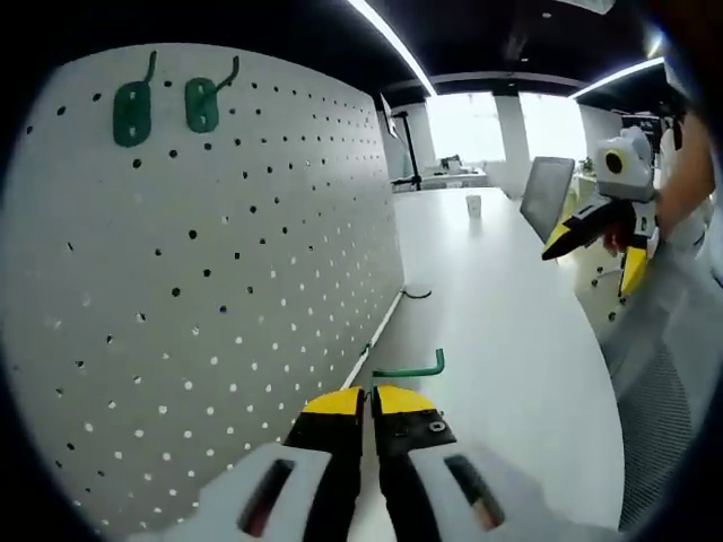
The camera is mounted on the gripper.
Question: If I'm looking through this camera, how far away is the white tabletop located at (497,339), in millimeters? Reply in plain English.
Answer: From the lens, the white tabletop located at (497,339) is about 295 millimeters away.

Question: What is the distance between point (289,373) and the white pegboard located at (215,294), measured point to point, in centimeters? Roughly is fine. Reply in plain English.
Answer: From point (289,373) to the white pegboard located at (215,294) it is 10 centimeters.

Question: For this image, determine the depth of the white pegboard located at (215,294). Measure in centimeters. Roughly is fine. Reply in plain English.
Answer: In this image, the depth of the white pegboard located at (215,294) is roughly 13 centimeters.

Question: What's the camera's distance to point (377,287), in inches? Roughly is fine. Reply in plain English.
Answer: From the lens, point (377,287) is about 14 inches away.

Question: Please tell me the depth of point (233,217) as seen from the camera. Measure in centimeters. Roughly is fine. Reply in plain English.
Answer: Point (233,217) appears at a camera distance of 14 centimeters.

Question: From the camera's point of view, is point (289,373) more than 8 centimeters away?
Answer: yep

